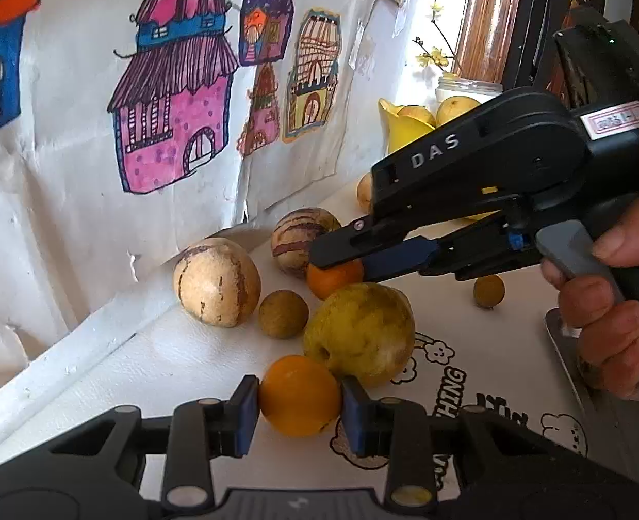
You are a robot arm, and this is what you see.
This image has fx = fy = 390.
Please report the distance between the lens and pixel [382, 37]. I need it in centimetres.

The camera is 37.3 centimetres from pixel [382, 37].

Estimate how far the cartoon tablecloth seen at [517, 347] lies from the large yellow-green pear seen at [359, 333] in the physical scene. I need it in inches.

Roughly 6.0 inches in a straight line.

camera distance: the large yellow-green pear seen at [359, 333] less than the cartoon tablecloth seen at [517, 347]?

Yep.

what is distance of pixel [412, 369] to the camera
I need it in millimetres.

The depth is 209 millimetres.

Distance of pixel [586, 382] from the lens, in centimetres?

I'd estimate 20.5 centimetres.

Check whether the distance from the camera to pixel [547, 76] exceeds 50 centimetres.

Yep.

